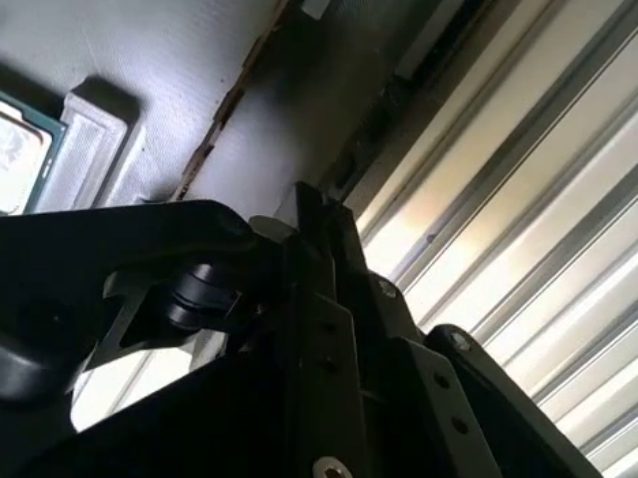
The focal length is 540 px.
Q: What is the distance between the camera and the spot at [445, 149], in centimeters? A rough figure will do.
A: 17 centimeters, roughly.
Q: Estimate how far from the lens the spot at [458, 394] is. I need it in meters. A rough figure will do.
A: It's 0.09 meters away.
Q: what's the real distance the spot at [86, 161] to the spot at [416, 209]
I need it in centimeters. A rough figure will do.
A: Straight line: 10 centimeters.
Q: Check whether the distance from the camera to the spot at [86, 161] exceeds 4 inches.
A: Yes
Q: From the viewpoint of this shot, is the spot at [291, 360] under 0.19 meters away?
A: Yes
